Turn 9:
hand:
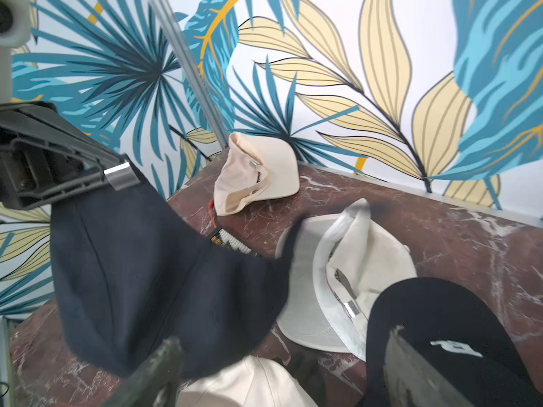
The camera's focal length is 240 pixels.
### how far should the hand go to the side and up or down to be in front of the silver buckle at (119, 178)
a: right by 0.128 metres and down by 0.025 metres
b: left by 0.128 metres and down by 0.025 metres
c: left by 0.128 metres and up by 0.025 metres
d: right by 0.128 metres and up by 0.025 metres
c

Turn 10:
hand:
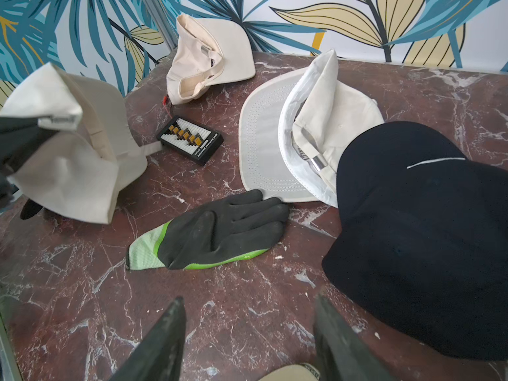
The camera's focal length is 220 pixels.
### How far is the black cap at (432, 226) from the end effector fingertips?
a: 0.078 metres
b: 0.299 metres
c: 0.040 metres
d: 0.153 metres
d

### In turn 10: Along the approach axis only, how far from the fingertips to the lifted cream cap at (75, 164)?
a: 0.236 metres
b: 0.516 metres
a

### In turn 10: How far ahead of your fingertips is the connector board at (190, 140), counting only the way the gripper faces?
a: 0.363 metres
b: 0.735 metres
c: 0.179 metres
a

